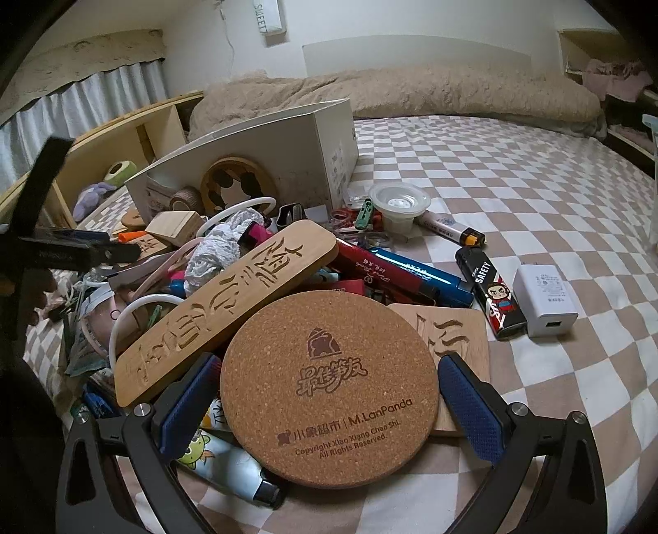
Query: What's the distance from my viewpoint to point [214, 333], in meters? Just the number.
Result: 0.117
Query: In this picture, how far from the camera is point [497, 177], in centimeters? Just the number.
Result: 29.7
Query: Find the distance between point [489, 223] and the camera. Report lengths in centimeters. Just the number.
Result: 21.2
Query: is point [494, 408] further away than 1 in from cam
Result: Yes
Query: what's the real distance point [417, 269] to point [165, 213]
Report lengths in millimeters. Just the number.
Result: 278
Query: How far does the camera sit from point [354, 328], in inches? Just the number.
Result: 4.5
